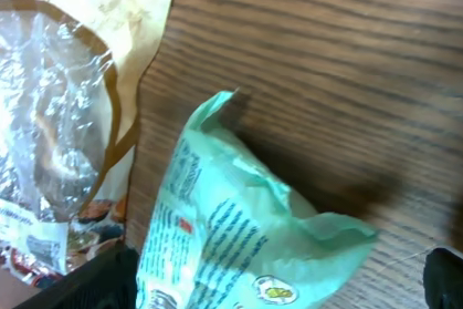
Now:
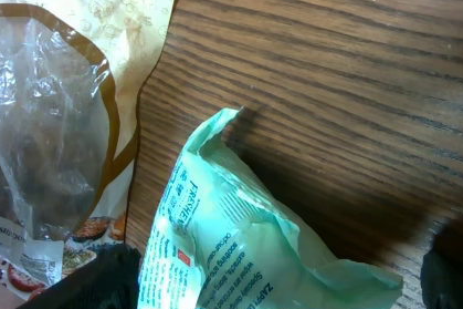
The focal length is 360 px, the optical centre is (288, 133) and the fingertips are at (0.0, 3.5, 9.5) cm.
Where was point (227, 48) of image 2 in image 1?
[221, 38]
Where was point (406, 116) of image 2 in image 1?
[382, 94]
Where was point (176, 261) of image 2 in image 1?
[178, 231]
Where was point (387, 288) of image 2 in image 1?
[364, 237]
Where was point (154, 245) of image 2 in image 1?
[157, 217]
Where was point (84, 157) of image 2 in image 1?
[88, 142]
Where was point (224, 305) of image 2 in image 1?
[224, 259]
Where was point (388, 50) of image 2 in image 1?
[365, 36]
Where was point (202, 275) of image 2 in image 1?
[203, 237]
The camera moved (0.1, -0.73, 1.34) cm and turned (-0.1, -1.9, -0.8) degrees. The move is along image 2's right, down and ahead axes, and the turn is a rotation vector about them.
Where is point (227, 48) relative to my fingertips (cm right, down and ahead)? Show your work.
In image 1: (221, 38)
Lens distortion: small
Without the rotation = (221, 38) rotated by (0.1, 1.9, 0.8) degrees = (235, 37)
Disparity in y = 37 - 48 = -11 px
Pixels from centre = 37 - 133 = -96 px
Depth = (focal length · move down - pixels from centre · move ahead) / disparity = (360 · (-0.73) - (-96) · 1.34) / (-11) = (-262.8 - (-128.64)) / (-11) = -134.16 / (-11) = 12.2 cm
Right of the camera = (x - centre x) · depth / focal length = (227 - 288) · 12.2 / 360 = -2.1 cm
Down from the camera = (y - centre y) · depth / focal length = (48 - 133) · 12.2 / 360 = -2.9 cm
From the fingertips = (right, down, depth) - fingertips = (-2.1, -2.9, 12.2) - (0.0, 3.5, 9.5) = (-2.1, -6.4, 2.7) cm
Is that point where the fingertips would close? no
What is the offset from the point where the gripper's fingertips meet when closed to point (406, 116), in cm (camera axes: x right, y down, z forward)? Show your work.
In image 1: (382, 94)
Lens distortion: small
Without the rotation = (382, 94) rotated by (0.1, 1.9, 0.8) degrees = (395, 94)
Disparity in y = 94 - 116 = -22 px
Pixels from centre = 94 - 133 = -39 px
Depth = (focal length · move down - pixels from centre · move ahead) / disparity = (360 · (-0.73) - (-39) · 1.34) / (-22) = (-262.8 - (-52.26)) / (-22) = -210.54 / (-22) = 9.6 cm
Right of the camera = (x - centre x) · depth / focal length = (406 - 288) · 9.6 / 360 = 3.1 cm
Down from the camera = (y - centre y) · depth / focal length = (116 - 133) · 9.6 / 360 = -0.5 cm
From the fingertips = (right, down, depth) - fingertips = (3.1, -0.5, 9.6) - (0.0, 3.5, 9.5) = (3.1, -4.0, 0.1) cm
Is that point where the fingertips would close? no
